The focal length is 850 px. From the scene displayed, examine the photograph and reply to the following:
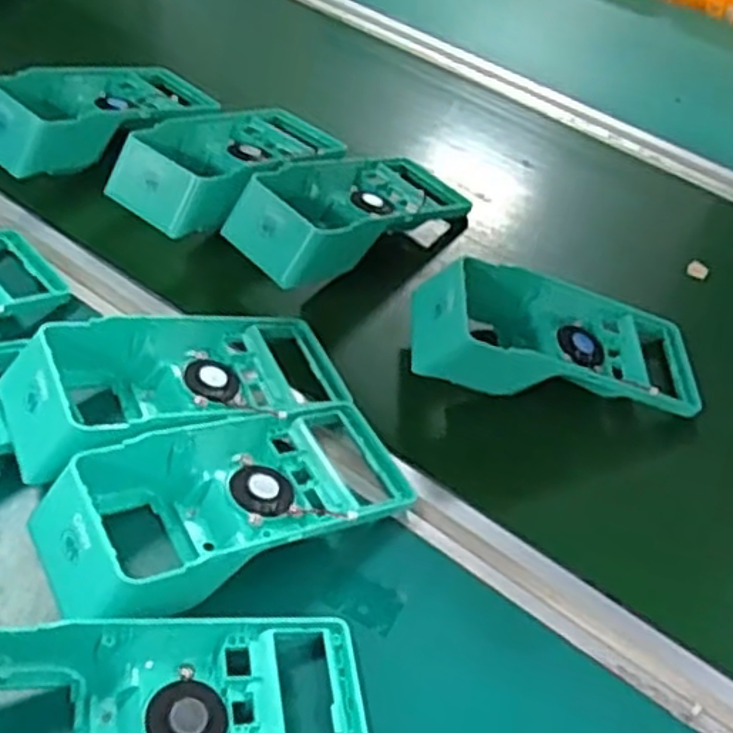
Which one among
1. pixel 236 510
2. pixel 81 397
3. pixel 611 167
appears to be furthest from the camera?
pixel 611 167

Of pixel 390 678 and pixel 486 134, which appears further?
pixel 486 134

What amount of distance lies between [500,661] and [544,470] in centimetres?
13.0

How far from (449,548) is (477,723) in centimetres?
9.3

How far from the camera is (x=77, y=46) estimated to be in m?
0.901

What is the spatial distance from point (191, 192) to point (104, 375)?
0.511ft

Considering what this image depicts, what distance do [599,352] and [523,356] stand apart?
0.077 metres

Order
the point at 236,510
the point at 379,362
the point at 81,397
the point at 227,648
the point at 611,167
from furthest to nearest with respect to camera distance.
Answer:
the point at 611,167 > the point at 379,362 > the point at 81,397 > the point at 236,510 > the point at 227,648

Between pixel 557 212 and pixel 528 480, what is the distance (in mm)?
274

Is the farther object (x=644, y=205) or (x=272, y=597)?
(x=644, y=205)

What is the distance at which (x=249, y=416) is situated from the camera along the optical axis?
47.5 centimetres

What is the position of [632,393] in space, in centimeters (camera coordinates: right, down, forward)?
(16.7, 1.7, 52.7)

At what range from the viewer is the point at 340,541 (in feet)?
1.491

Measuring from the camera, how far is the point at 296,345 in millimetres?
545

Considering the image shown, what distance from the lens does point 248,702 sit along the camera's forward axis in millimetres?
387

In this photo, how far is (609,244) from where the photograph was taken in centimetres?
67.5

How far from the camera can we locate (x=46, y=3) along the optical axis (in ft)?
2.884

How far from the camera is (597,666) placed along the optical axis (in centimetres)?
42.8

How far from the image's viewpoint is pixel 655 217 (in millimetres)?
699

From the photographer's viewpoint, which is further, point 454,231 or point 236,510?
point 454,231

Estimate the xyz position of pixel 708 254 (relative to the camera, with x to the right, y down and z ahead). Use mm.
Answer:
(273, -90, 668)

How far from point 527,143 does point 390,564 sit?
1.467 ft

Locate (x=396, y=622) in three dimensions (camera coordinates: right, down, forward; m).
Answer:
(0.015, 0.130, 0.429)
